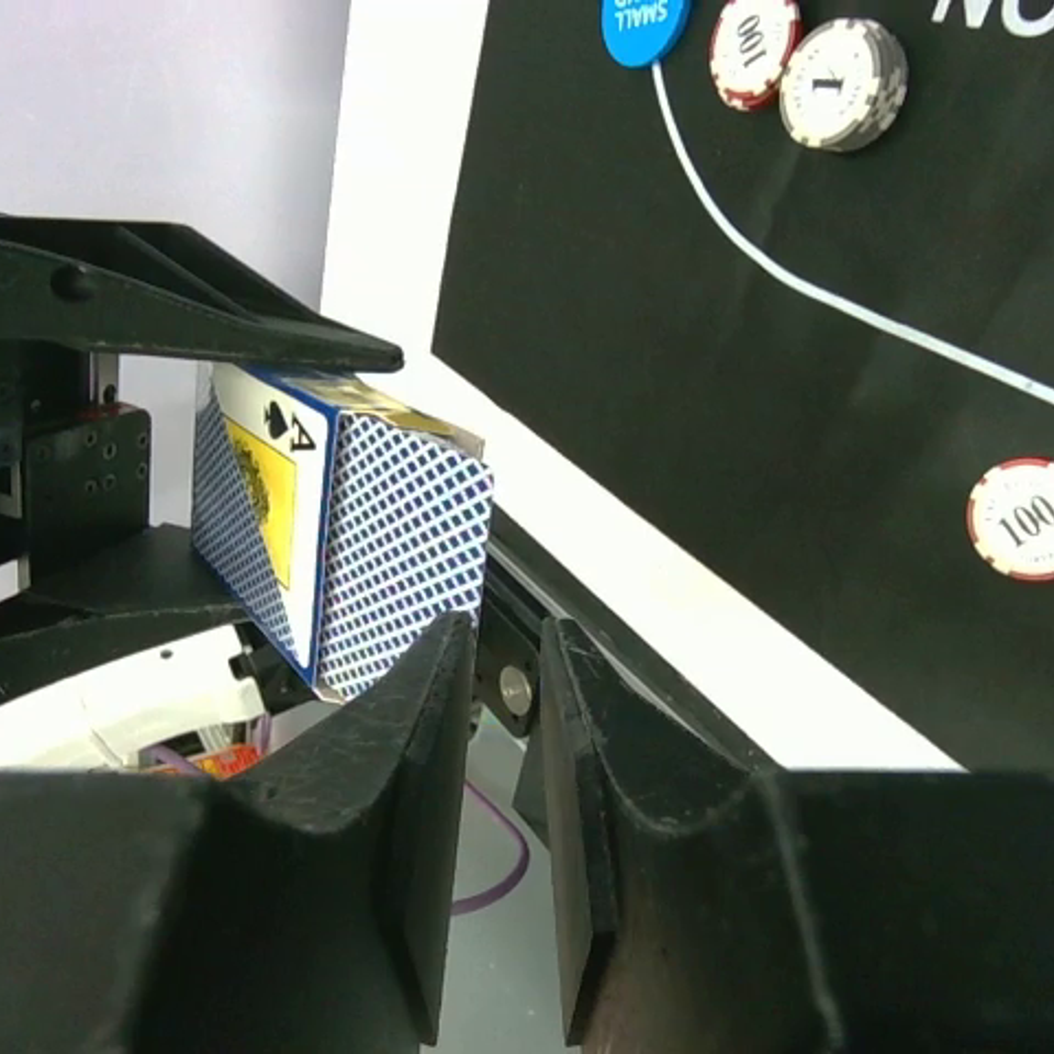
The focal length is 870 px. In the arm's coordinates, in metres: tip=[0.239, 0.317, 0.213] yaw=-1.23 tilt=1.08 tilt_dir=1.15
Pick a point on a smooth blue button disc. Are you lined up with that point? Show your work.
Smooth blue button disc: at (642, 31)
Where the gripper would land if lowered straight down: (1045, 501)
Gap right in the picture ≈ -0.183 m
Gap up in the picture ≈ 0.178 m
Picture right, in the arm's axes = (cos(yaw), sin(yaw)) = (cos(-1.23), sin(-1.23)) = (0.334, -0.942)
Picture up, in the arm's axes = (-sin(yaw), cos(yaw)) = (0.942, 0.334)
Move = gap right · picture right + gap up · picture up = -0.183 · (0.334, -0.942) + 0.178 · (0.942, 0.334) = (0.107, 0.232) m
Target = tip + move = (0.239, 0.317) + (0.107, 0.232) = (0.346, 0.549) m
Distance to move = √(0.107² + 0.232²) = 0.255 m
Lined up (within 0.02 m)? 0.255 ≥ 0.02, so no
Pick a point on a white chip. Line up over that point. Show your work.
White chip: at (1033, 510)
Where the gripper would land if lowered straight down: (1045, 501)
Gap right in the picture ≈ -0.004 m
Gap up in the picture ≈ -0.004 m
Picture right, in the arm's axes = (cos(yaw), sin(yaw)) = (cos(-1.23), sin(-1.23)) = (0.334, -0.942)
Picture up, in the arm's axes = (-sin(yaw), cos(yaw)) = (0.942, 0.334)
Move = gap right · picture right + gap up · picture up = -0.004 · (0.334, -0.942) + (-0.004) · (0.942, 0.334) = (-0.005, 0.002) m
Target = tip + move = (0.239, 0.317) + (-0.005, 0.002) = (0.234, 0.319) m
Distance to move = √((-0.005)² + 0.002²) = 0.005 m
Lined up before the move (within 0.02 m)? 0.005 < 0.02, so yes
